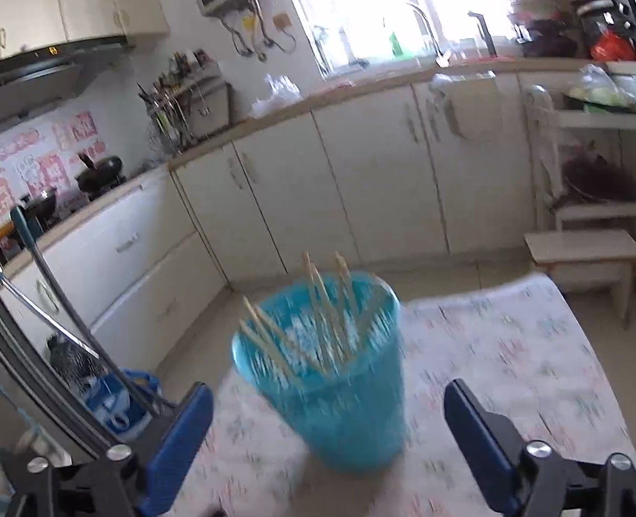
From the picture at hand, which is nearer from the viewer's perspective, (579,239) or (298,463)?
(298,463)

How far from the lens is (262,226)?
1417mm

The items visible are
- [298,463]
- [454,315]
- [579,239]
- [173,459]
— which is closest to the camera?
[173,459]

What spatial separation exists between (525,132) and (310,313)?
1020mm

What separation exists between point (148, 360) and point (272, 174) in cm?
91.0

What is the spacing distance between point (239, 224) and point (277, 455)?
1.252 m

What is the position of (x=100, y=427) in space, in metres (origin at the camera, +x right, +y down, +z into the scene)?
(-0.454, 0.325, 0.479)

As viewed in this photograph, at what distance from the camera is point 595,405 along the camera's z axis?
20.5 cm

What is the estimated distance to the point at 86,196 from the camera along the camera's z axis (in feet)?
4.567

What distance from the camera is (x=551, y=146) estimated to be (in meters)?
0.715

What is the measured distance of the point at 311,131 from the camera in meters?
1.132

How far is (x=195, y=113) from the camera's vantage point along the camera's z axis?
1.641 meters

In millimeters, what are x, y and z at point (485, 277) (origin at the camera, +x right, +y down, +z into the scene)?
(638, 57, 1114)

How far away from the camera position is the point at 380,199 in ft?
3.898

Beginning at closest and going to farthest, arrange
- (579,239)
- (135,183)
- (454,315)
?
(454,315) < (579,239) < (135,183)

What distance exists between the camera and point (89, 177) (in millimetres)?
1203

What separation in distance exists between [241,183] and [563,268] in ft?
4.022

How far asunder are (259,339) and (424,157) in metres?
0.988

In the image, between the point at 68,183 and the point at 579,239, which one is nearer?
the point at 579,239

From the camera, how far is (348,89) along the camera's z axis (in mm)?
1010

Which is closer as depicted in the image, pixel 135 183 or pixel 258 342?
pixel 258 342

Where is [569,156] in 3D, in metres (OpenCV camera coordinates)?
(0.821, -0.376, 0.787)

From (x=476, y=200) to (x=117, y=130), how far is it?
1.994 metres
